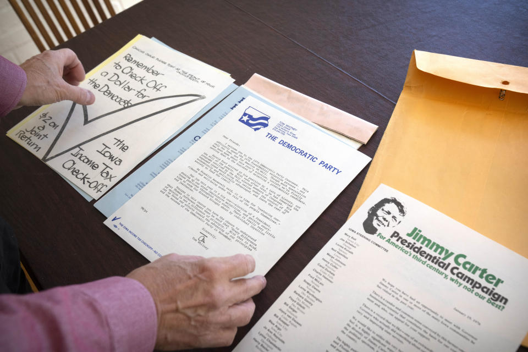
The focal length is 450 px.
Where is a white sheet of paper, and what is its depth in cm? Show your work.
Position in the image: (241, 188)
Edge pixels: (120, 235), (351, 147)
Apparent size = sqrt((351 - 120)^2 + (235 - 147)^2) = 247 px
Real size ≈ 30.7 cm
Depth = focal length * real size / apparent size = 450 * 30.7 / 247 = 55.9 cm
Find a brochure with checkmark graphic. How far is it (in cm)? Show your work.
Position in the image: (121, 114)
Edge pixels: (40, 159), (207, 65)
Apparent size = sqrt((207 - 40)^2 + (159 - 65)^2) = 192 px
Real size ≈ 27.7 cm
Depth = focal length * real size / apparent size = 450 * 27.7 / 192 = 64.9 cm
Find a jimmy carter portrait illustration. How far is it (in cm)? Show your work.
Position in the image: (384, 215)
Edge pixels: (363, 228), (402, 204)
Apparent size = sqrt((402 - 363)^2 + (228 - 204)^2) = 46 px
Real size ≈ 5.3 cm
Depth = focal length * real size / apparent size = 450 * 5.3 / 46 = 51.8 cm
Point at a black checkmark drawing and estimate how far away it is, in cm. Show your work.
Position in the image: (110, 114)
Edge pixels: (42, 159), (202, 95)
Apparent size = sqrt((202 - 42)^2 + (159 - 95)^2) = 172 px
Real size ≈ 25.2 cm
Depth = focal length * real size / apparent size = 450 * 25.2 / 172 = 65.9 cm
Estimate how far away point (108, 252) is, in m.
0.532
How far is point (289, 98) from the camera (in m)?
0.636
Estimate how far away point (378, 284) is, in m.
0.479
